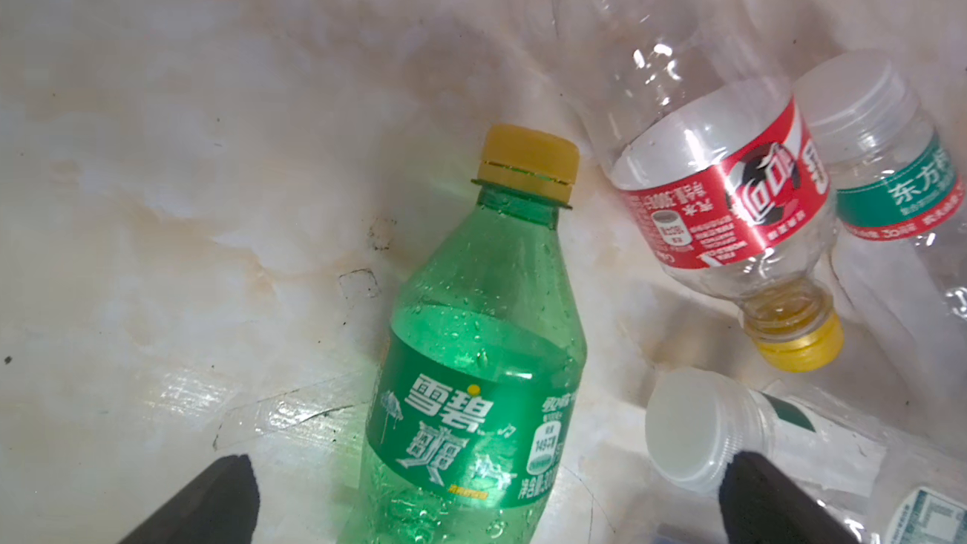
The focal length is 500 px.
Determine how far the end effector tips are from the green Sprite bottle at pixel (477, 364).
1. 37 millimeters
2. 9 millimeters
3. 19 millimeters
1.
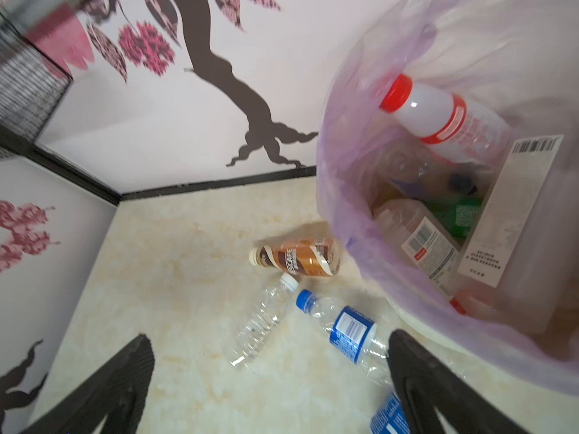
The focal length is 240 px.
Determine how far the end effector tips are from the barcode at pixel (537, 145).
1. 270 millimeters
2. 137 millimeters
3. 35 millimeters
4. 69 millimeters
1.
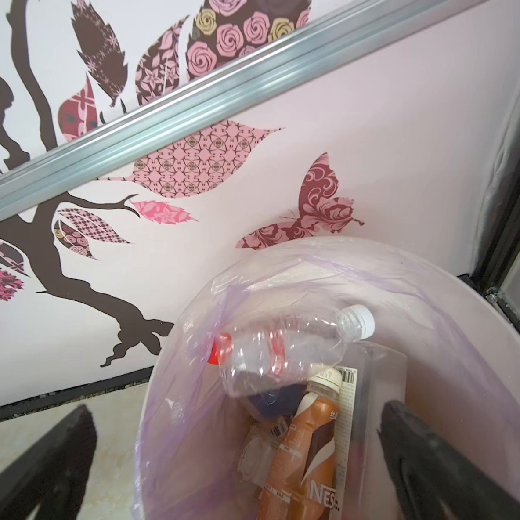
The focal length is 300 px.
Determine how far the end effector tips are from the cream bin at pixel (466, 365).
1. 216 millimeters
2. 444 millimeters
1.
